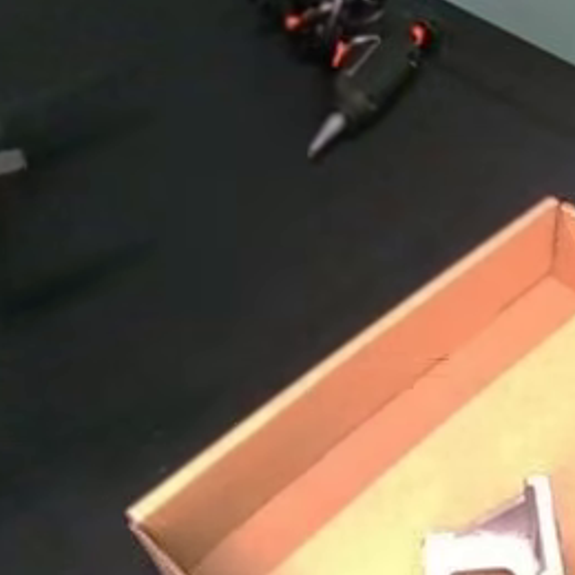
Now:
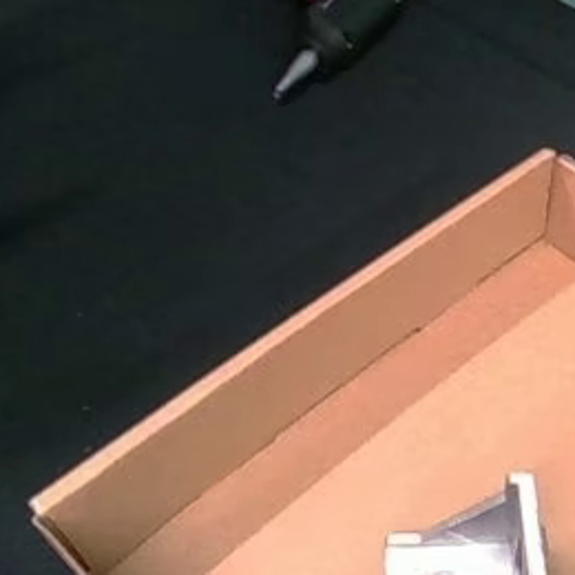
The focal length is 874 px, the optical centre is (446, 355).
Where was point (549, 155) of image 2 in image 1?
[553, 204]
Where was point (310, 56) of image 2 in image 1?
[339, 118]
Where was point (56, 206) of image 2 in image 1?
[122, 258]
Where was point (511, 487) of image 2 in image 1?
[529, 489]
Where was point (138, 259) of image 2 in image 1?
[197, 303]
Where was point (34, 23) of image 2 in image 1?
[91, 94]
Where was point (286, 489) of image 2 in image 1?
[337, 497]
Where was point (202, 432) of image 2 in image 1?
[267, 449]
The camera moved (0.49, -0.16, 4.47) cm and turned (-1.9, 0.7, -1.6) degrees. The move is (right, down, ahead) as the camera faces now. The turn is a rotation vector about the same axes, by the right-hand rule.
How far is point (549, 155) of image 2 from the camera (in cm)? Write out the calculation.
In image 1: (553, 204)
Lens distortion: small
Without the rotation = (553, 204) rotated by (1.9, -0.7, 1.6) degrees = (547, 177)
Parallax in y = 177 - 155 = 22 px
Pixels from centre = 177 - 355 = -178 px
Depth = (focal length * move down - pixels from centre * move ahead) / parallax = (874 * (-0.16) - (-178) * 4.47) / 22 = (-139.84 - (-795.66)) / 22 = 655.82 / 22 = 29.8 cm
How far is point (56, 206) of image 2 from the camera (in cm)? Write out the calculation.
In image 1: (122, 258)
Lens distortion: small
Without the rotation = (122, 258) rotated by (1.9, -0.7, 1.6) degrees = (112, 219)
Parallax in x = 112 - 56 = 56 px
Pixels from centre = 112 - 446 = -334 px
Depth = (focal length * move right - pixels from centre * move ahead) / parallax = (874 * 0.49 - (-334) * 4.47) / 56 = (428.26 - (-1492.98)) / 56 = 1921.24 / 56 = 34.3 cm
